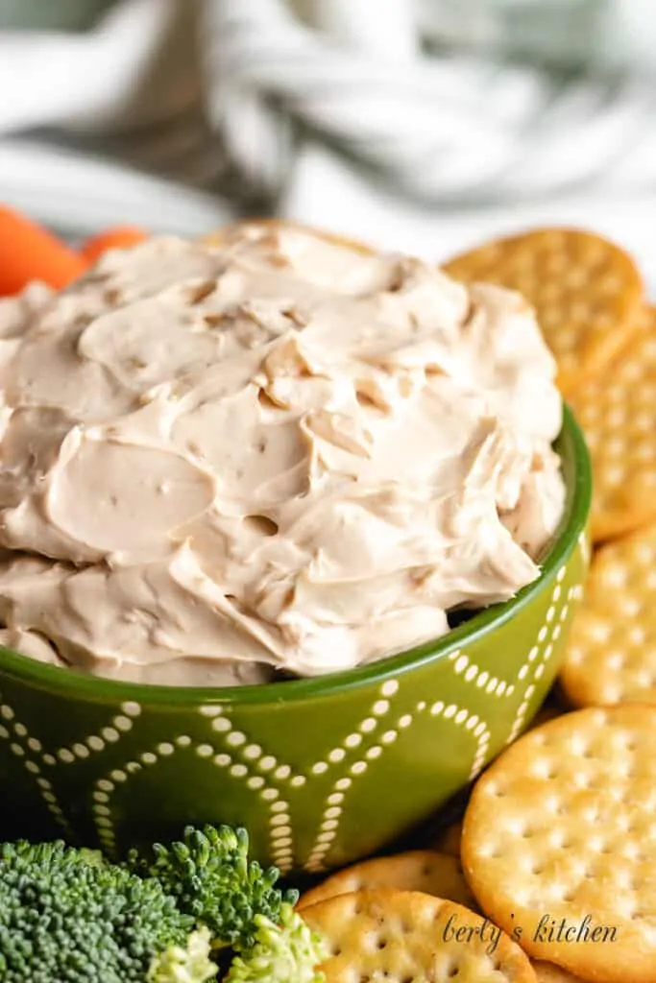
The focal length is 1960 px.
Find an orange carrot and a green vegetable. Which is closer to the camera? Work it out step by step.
Orange carrot: at (112, 241), depth ≈ 54.4 cm
Green vegetable: at (218, 883), depth ≈ 37.4 cm
Compare the depths: 37.4 < 54.4
Closer: green vegetable
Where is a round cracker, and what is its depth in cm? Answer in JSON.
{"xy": [565, 293], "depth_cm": 49.5}
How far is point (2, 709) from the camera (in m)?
0.374
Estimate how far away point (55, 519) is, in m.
0.378
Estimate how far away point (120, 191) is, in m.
0.625
